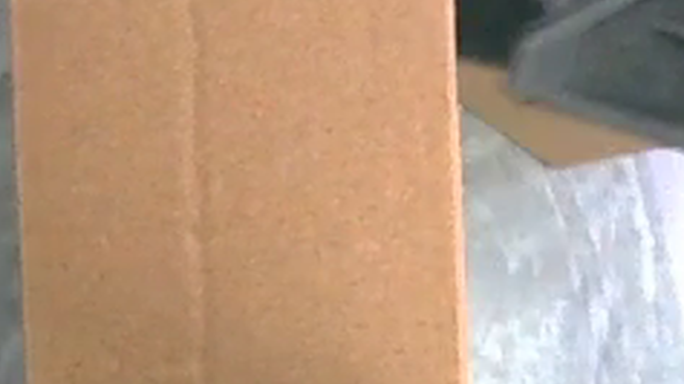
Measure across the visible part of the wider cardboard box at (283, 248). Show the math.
Actual span ≈ 4.8 cm
Opposite edges: (24, 257), (460, 243)
Apparent span = √((460 - 24)² + (257 - 243)²) = 436 px
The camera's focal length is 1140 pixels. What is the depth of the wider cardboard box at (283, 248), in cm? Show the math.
Distance from the camera = focal length · actual span / apparent span = 1140 · 4.8 / 436 = 12.6 cm
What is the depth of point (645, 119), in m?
0.246
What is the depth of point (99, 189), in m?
0.125
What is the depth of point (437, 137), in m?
0.126
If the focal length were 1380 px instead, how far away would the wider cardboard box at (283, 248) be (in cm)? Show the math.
Distance from the camera = focal length · actual span / apparent span = 1380 · 4.8 / 436 = 15.2 cm
